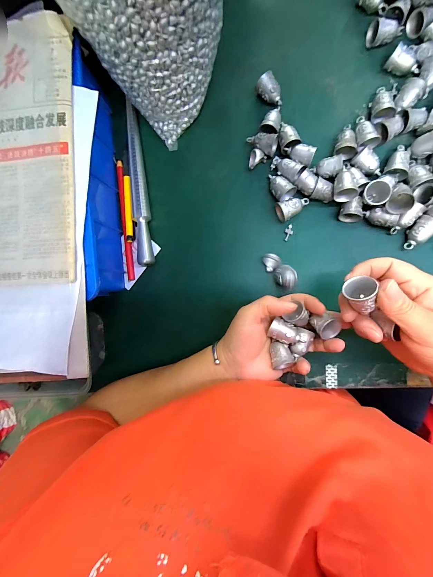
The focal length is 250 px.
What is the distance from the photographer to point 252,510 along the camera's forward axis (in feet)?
0.485

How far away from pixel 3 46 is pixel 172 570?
453mm

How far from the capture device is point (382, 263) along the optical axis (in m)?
0.215

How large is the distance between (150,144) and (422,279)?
349 millimetres

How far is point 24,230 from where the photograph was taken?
0.847 ft

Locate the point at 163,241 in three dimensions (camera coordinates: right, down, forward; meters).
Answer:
(-0.071, -0.064, 0.338)

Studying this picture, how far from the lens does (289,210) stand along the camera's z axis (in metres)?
0.294

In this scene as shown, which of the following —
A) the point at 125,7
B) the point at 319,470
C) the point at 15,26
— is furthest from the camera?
the point at 15,26

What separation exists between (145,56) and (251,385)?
0.340m

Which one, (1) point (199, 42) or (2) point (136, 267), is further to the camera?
(2) point (136, 267)

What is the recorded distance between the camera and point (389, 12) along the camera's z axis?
0.295m

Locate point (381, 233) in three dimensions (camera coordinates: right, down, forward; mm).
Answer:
(194, -65, 298)

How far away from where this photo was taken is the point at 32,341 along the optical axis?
253 millimetres

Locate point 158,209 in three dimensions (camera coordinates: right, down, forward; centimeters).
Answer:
(-7.8, -10.6, 33.8)

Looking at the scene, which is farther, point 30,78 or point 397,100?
point 397,100

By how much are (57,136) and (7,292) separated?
16.6cm

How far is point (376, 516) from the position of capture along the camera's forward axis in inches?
6.03

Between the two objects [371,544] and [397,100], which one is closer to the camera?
[371,544]

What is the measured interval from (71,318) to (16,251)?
0.091m

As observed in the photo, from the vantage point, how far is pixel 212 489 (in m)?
0.153

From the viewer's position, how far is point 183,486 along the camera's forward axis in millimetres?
151

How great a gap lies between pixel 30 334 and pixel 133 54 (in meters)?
0.296

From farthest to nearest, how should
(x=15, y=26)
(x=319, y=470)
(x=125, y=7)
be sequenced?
(x=15, y=26), (x=125, y=7), (x=319, y=470)
